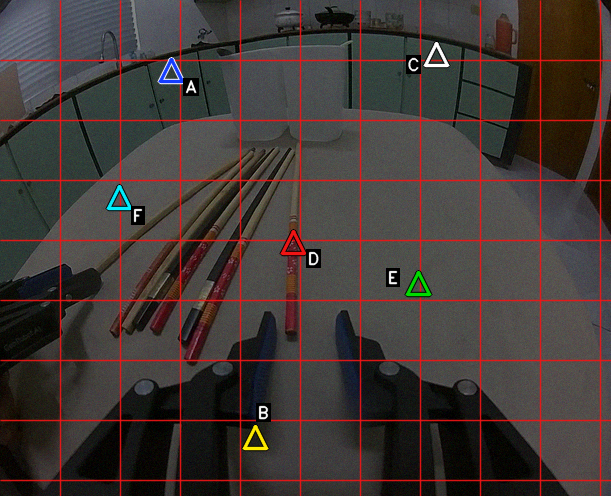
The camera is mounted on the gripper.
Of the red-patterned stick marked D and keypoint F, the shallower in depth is the red-patterned stick marked D.
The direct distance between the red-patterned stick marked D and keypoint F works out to 23.3 centimetres.
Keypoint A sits 119.6 centimetres from the camera.
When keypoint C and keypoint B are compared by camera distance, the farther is keypoint C.
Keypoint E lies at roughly 14.1 centimetres from the camera.
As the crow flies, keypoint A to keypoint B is 183.0 centimetres.
